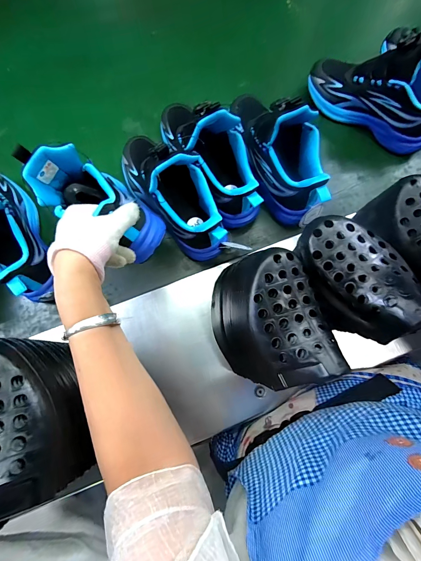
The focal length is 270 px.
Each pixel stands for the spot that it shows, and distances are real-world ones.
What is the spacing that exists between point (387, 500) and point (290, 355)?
12.3 centimetres

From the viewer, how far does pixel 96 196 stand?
39.3 cm

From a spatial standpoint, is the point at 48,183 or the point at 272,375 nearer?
the point at 272,375

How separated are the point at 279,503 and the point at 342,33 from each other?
6.512 ft

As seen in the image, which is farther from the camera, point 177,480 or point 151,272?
point 151,272

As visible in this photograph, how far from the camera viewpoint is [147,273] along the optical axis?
490 millimetres

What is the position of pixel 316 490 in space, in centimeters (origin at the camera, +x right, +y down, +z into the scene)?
(8.6, 17.1, 21.9)

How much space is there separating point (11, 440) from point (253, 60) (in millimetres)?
734

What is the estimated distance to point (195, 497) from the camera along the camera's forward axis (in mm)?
230

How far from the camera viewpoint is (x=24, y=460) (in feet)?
0.710

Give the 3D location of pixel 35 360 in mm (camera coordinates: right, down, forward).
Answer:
(-168, 77, 265)

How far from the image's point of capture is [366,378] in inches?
15.02

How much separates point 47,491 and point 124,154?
46.2 centimetres

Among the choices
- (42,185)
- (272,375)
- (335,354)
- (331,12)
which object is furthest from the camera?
(331,12)

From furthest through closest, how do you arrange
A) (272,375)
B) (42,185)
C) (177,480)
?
1. (42,185)
2. (272,375)
3. (177,480)

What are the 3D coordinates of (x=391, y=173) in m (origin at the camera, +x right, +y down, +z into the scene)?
(0.340, -0.201, 0.517)

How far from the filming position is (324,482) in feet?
0.736

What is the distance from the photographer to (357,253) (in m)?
0.282

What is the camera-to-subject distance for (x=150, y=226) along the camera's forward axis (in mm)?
374

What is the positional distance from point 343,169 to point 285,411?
442mm

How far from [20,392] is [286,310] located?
256mm

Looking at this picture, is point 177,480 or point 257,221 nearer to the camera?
point 177,480

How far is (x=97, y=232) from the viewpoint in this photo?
288 millimetres
